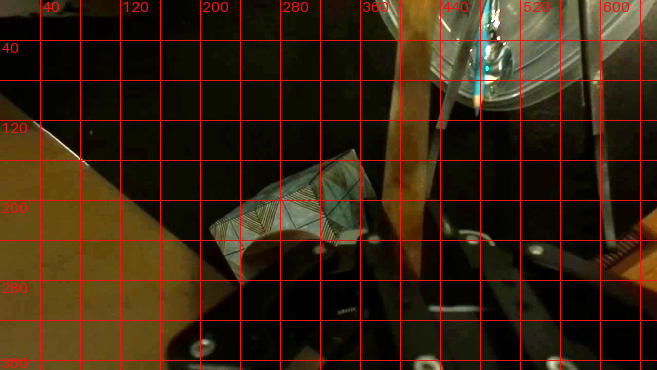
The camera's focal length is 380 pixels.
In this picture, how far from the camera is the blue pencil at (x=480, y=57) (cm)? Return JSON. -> {"estimate_cm": 27.4}
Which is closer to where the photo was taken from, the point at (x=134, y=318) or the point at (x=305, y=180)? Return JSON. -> {"estimate": "point at (x=305, y=180)"}
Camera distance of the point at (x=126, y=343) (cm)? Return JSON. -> {"estimate_cm": 39.1}
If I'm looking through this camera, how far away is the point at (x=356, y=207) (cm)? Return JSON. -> {"estimate_cm": 35.7}
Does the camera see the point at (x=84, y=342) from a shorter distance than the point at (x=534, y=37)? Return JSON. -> {"estimate": false}
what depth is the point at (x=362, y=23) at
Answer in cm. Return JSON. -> {"estimate_cm": 36.8}
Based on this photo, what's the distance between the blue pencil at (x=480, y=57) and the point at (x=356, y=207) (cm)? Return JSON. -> {"estimate_cm": 16.4}
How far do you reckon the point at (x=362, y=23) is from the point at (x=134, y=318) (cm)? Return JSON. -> {"estimate_cm": 39.5}
